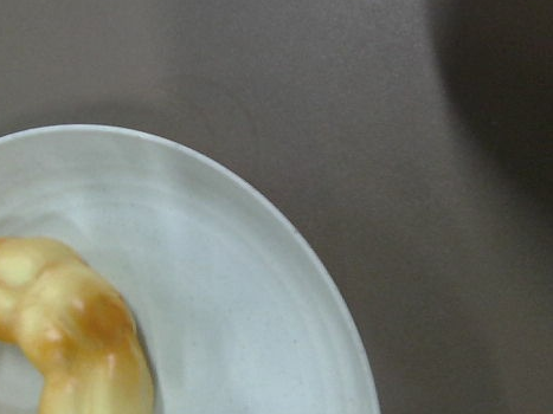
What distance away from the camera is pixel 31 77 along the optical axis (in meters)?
0.215

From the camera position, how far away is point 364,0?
0.190m

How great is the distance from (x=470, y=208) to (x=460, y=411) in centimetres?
6.6

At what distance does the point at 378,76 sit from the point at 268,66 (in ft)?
0.130

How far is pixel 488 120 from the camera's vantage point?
0.182m

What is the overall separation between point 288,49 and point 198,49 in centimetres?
3.4

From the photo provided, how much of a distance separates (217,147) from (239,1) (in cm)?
5.5

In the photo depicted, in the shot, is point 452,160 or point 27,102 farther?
point 27,102

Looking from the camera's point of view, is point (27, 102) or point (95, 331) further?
point (27, 102)

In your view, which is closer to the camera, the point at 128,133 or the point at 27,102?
the point at 128,133

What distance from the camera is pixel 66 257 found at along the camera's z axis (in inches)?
7.83

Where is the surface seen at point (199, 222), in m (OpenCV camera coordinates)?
(-0.027, 0.006, 0.194)

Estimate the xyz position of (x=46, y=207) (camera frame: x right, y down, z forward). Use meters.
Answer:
(-0.086, 0.000, 0.205)

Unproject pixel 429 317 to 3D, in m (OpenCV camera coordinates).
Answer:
(0.051, 0.037, 0.185)

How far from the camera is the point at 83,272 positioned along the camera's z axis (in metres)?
0.196

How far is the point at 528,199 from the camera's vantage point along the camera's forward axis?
0.179m

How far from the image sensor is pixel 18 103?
21.6cm

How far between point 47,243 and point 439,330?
14.1cm

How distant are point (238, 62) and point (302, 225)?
6.4 centimetres

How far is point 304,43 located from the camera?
0.194 meters

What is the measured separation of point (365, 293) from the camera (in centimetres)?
18.9
